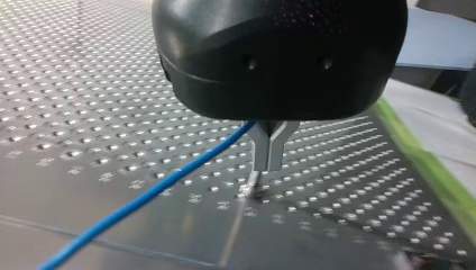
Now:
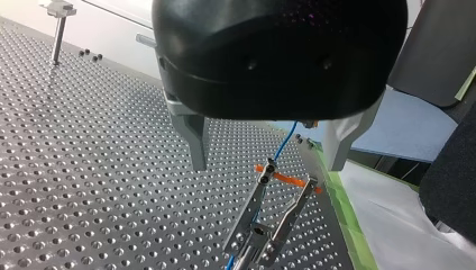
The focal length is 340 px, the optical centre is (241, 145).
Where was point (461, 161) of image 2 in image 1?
out of view
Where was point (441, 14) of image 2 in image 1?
out of view
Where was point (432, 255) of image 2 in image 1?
out of view
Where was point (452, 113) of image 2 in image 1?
out of view
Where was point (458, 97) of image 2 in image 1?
out of view
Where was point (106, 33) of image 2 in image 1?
out of view
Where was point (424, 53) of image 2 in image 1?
out of view
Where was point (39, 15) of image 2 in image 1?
out of view
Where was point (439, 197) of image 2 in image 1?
out of view
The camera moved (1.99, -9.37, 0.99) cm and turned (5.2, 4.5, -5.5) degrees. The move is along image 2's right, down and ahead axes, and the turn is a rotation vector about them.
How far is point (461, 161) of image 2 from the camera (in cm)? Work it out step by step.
Match in image 1: out of view, so can't triangulate
Estimated depth ≈ 75.9 cm
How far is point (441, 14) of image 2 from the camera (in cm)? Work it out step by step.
Match in image 1: out of view, so can't triangulate
Estimated depth ≈ 112.3 cm
